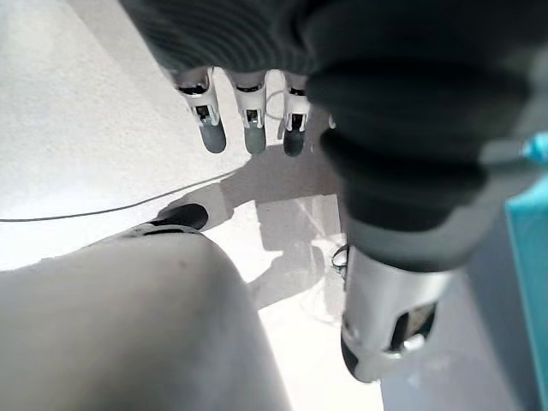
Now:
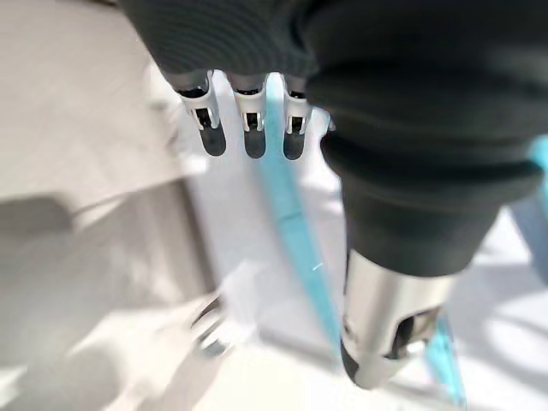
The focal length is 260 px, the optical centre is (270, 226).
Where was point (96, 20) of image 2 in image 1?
out of view
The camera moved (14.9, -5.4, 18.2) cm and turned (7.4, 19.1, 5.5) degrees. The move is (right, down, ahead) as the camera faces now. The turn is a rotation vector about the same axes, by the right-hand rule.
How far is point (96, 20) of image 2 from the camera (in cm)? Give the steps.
Match in image 1: out of view, so can't triangulate
Estimated depth: about 58.4 cm
